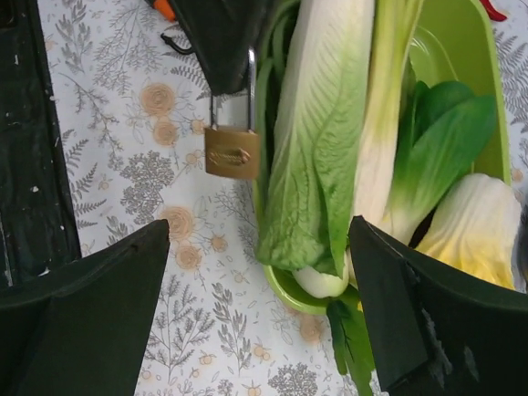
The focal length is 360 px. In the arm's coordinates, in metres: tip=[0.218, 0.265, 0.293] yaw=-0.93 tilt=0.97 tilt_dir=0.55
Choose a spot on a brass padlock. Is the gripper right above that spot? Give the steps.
Brass padlock: pixel (232, 147)
Going straight down, the gripper lands at: (229, 218)
Error right in the picture: about -0.009 m
Error up in the picture: about 0.039 m
Picture right, in the arm's axes = (cos(yaw), sin(yaw)) = (cos(-0.93), sin(-0.93)) = (0.598, -0.802)
Picture up, in the arm's axes = (-sin(yaw), cos(yaw)) = (0.802, 0.598)
Move = error right * picture right + error up * picture up = -0.009 * (0.598, -0.802) + 0.039 * (0.802, 0.598) = (0.026, 0.031) m
Target = tip + move = (0.218, 0.265) + (0.026, 0.031) = (0.244, 0.296) m
Length of the move = sqrt(0.026^2 + 0.031^2) = 0.040 m
Lined up (within 0.02 m)? 0.040 >= 0.02, so no
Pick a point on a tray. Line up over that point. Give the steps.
Tray: pixel (454, 45)
Going straight down, the gripper lands at: (229, 218)
Error right in the picture: about 0.269 m
Error up in the picture: about 0.212 m
Picture right, in the arm's axes = (cos(yaw), sin(yaw)) = (cos(-0.93), sin(-0.93)) = (0.598, -0.802)
Picture up, in the arm's axes = (-sin(yaw), cos(yaw)) = (0.802, 0.598)
Move = error right * picture right + error up * picture up = 0.269 * (0.598, -0.802) + 0.212 * (0.802, 0.598) = (0.331, -0.089) m
Target = tip + move = (0.218, 0.265) + (0.331, -0.089) = (0.549, 0.176) m
Length of the move = sqrt(0.331^2 + (-0.089)^2) = 0.343 m
Lined up to begin with (within 0.02 m)? 0.343 >= 0.02, so no
